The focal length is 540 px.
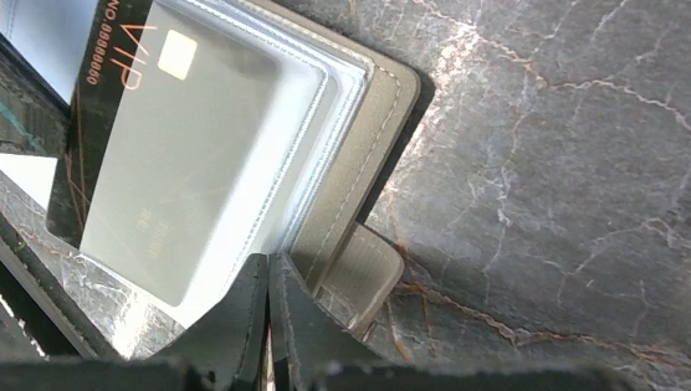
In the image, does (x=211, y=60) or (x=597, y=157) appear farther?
(x=211, y=60)

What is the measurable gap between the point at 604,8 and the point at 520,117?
26 mm

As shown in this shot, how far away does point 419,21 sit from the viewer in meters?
0.131

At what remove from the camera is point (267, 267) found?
0.432 feet

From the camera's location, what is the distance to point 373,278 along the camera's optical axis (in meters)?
0.141

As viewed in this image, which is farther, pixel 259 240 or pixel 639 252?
pixel 259 240

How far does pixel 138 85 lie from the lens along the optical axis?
0.143 meters

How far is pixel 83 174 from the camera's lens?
6.10 inches

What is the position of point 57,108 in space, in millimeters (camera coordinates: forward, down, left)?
(144, -25, 82)

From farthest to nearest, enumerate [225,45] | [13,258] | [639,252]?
[13,258]
[225,45]
[639,252]

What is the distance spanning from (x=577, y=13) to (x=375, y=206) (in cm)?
6.1

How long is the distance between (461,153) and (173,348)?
0.263 ft

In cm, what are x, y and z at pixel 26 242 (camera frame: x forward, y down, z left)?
(21.6, 2.0, 13.8)

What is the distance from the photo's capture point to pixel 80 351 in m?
0.216

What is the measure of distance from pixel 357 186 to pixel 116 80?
74 millimetres

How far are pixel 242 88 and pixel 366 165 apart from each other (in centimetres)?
3.8

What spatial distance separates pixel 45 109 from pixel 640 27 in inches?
5.67

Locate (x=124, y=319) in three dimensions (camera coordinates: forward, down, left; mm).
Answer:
(191, 46, 82)

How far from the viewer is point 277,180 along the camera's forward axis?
0.145 m

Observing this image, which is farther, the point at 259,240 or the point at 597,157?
the point at 259,240

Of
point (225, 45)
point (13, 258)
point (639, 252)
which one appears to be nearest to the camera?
point (639, 252)

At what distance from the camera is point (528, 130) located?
12.3cm

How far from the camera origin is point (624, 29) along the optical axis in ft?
0.373
